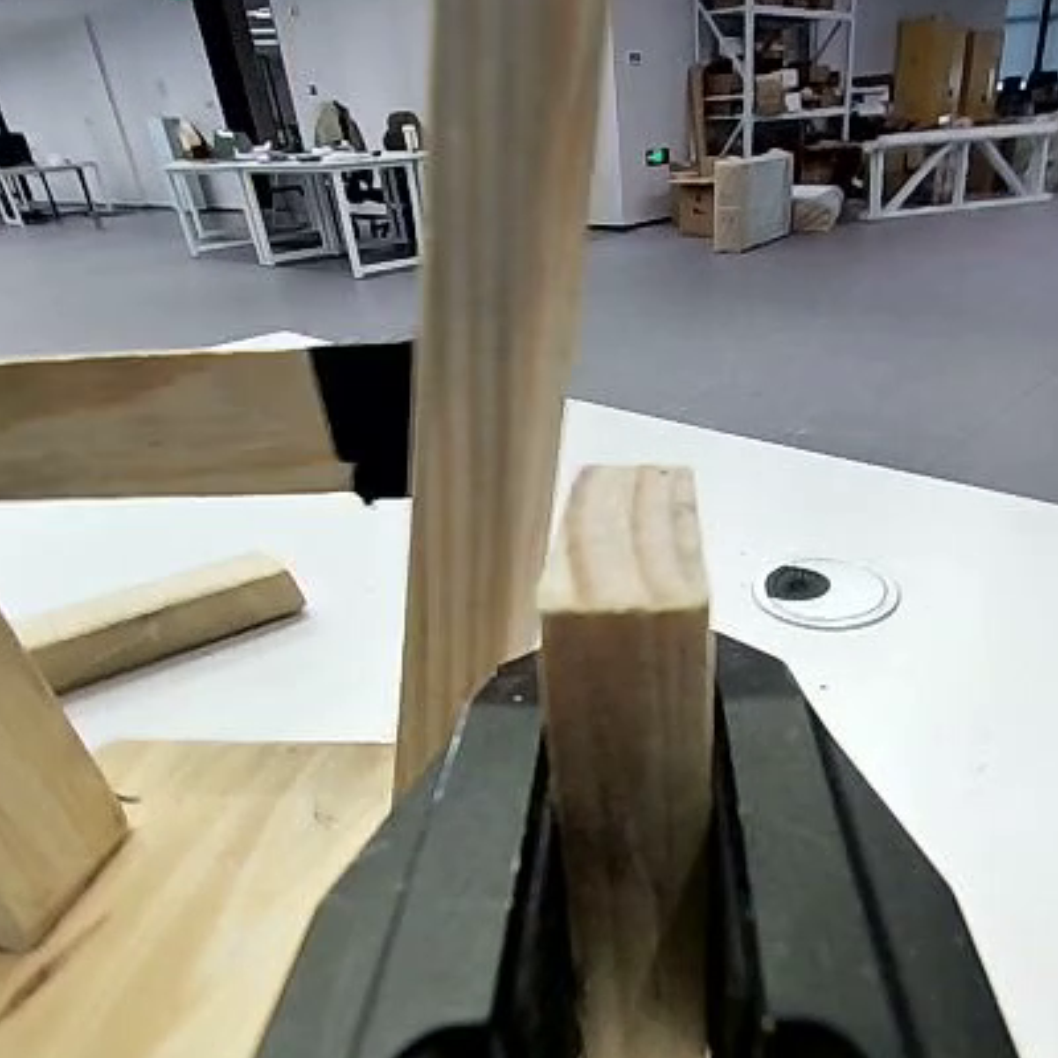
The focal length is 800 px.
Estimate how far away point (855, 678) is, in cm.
26.8
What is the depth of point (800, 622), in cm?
29.6
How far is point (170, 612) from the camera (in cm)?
30.7
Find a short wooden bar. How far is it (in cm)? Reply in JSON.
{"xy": [625, 710], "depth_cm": 6.3}
